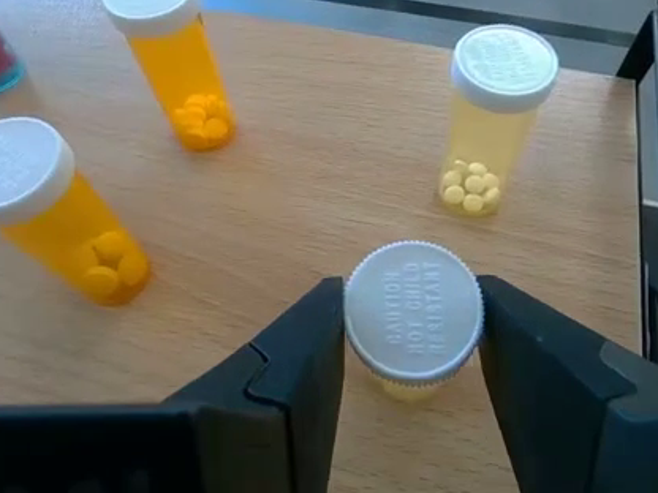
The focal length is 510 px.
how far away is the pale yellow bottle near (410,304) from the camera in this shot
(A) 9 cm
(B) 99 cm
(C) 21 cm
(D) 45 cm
A
